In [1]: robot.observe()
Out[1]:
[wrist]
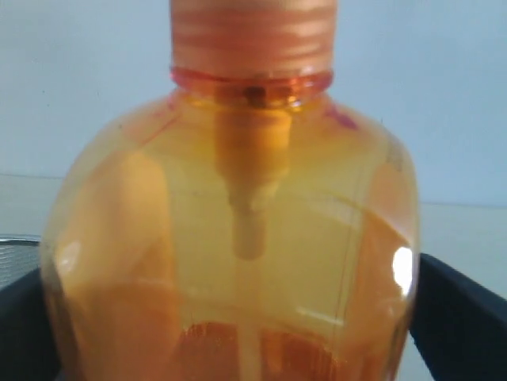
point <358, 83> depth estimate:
16.1 inches
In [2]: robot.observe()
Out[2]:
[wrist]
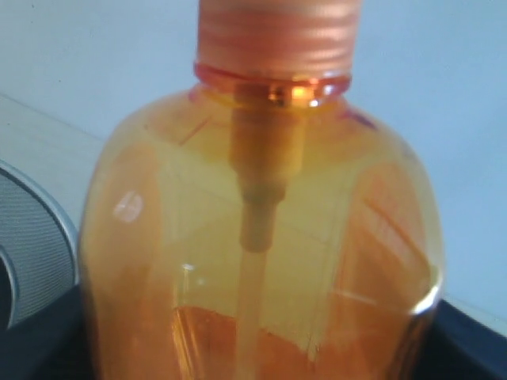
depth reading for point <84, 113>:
17.3 inches
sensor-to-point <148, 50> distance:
15.9 inches
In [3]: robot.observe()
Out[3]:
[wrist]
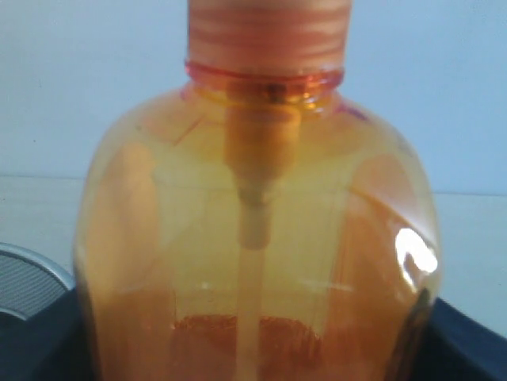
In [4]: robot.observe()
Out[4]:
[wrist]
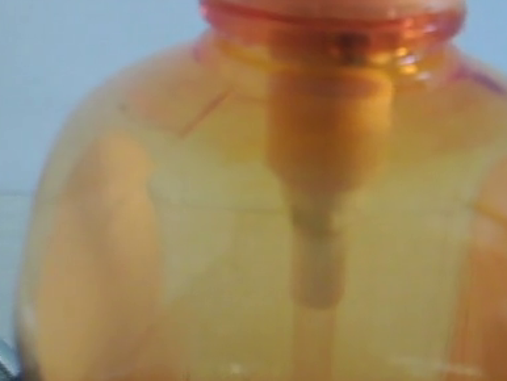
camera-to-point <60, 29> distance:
16.4 inches
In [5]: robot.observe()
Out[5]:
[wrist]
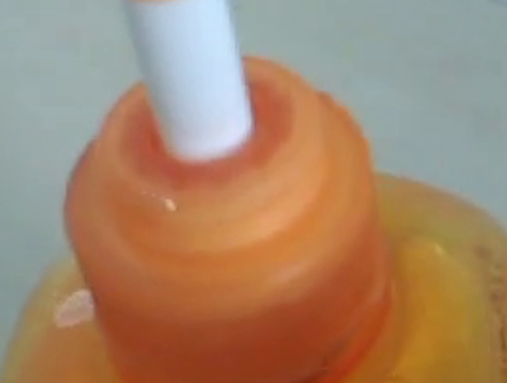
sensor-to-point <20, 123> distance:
20.2 inches
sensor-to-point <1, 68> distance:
21.8 inches
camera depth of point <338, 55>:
21.1 inches
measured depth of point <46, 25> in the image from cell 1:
15.5 inches
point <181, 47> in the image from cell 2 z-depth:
15.7 inches
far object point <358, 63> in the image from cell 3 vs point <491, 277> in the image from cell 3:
Point <358, 63> in the image from cell 3
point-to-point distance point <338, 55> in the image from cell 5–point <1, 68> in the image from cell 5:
7.7 inches
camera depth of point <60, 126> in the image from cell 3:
15.1 inches
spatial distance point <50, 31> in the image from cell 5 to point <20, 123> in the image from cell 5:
3.6 inches
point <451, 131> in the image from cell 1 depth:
16.8 inches
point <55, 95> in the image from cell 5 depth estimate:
20.8 inches
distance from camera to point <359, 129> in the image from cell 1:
17.1 inches
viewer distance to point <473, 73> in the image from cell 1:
15.5 inches
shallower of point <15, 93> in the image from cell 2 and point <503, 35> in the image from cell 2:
Point <503, 35> in the image from cell 2
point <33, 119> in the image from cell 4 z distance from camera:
17.8 inches
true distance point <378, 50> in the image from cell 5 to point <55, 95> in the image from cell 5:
7.2 inches
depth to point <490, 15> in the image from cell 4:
15.5 inches
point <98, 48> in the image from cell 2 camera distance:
16.1 inches
